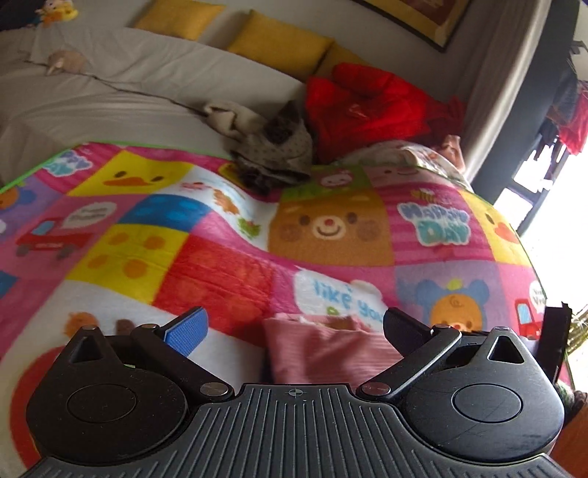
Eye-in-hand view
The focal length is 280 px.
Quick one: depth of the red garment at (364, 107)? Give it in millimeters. 802mm.
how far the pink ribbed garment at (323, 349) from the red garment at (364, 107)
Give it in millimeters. 827mm.
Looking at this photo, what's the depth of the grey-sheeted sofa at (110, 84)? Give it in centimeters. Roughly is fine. 83cm.
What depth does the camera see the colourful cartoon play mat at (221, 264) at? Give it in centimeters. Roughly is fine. 25cm.
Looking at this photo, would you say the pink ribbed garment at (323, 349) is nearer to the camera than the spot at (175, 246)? Yes.
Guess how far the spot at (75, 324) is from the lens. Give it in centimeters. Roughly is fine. 15cm.
